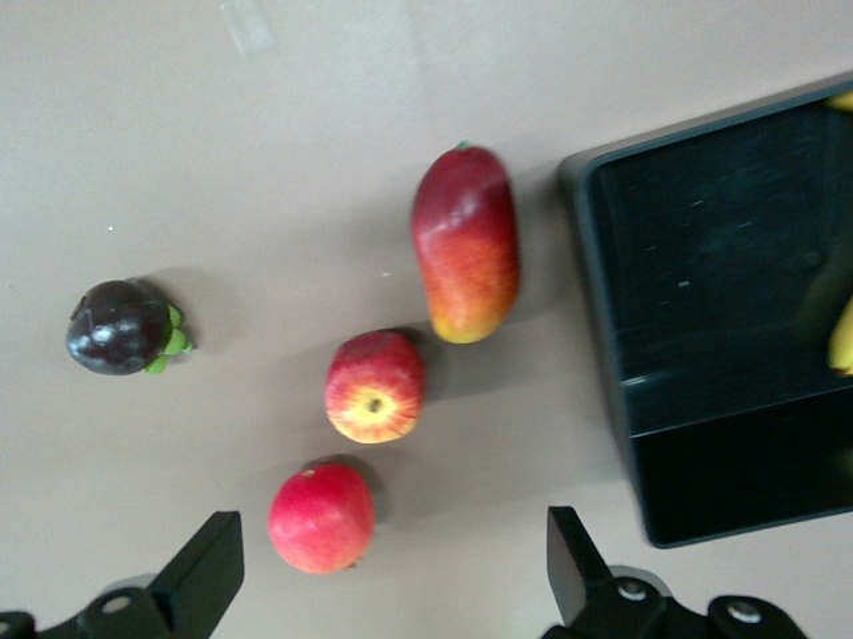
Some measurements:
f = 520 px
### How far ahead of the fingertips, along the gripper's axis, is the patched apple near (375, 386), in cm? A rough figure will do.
16 cm

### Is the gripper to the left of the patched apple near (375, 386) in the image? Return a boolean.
False

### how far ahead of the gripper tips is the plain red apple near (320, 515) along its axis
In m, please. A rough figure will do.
0.19 m

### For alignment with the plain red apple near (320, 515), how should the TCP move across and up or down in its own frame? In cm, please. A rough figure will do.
7 cm to the left; 9 cm down

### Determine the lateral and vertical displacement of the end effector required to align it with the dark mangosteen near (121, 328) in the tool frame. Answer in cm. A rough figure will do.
18 cm to the left; 5 cm up

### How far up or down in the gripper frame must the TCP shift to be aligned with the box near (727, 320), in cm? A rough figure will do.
5 cm up

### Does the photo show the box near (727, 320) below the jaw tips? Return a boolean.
False

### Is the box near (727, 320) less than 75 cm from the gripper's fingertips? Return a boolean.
True

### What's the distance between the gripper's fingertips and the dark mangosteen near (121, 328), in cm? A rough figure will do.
25 cm

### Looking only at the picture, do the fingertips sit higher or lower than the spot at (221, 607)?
Higher

